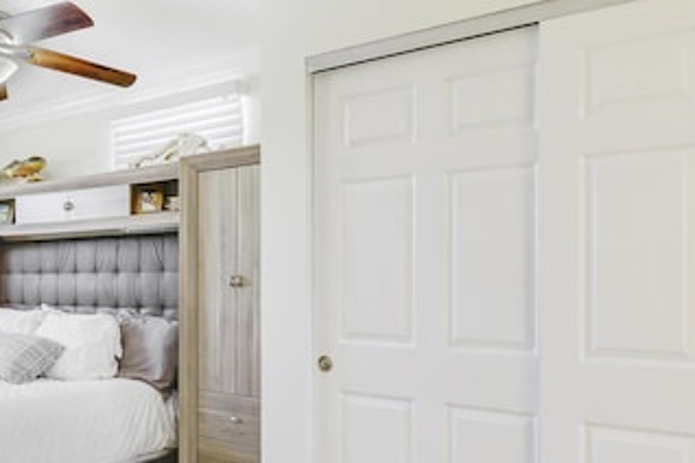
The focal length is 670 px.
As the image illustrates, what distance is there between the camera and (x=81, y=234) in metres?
4.29

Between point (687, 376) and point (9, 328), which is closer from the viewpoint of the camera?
point (687, 376)

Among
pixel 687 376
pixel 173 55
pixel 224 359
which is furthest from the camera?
pixel 173 55

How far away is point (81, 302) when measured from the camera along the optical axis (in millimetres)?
4278

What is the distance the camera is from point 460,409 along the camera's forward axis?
2419mm

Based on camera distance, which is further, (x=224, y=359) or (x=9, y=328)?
(x=9, y=328)

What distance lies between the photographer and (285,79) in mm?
2810

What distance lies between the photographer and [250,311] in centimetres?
317

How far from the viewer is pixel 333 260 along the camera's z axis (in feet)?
8.86

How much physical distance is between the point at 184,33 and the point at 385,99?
1.42 meters

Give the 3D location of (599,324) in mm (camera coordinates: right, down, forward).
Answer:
(762, 299, 2211)

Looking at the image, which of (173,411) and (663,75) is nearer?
(663,75)

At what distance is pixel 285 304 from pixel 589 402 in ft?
3.82

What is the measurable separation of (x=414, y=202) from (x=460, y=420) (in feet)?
2.64

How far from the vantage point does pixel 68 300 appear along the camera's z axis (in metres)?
4.34

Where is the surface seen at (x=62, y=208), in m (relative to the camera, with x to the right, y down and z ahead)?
(-1.85, -0.15, 4.12)

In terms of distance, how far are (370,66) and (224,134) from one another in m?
1.51

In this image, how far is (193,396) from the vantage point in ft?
10.9

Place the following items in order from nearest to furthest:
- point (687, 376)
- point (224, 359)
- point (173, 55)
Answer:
point (687, 376) → point (224, 359) → point (173, 55)

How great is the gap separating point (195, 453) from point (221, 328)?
69 centimetres

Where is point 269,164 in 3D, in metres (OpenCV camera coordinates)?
(-0.34, -0.27, 2.82)

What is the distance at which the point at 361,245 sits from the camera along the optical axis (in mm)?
2645

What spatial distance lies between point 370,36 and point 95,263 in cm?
256
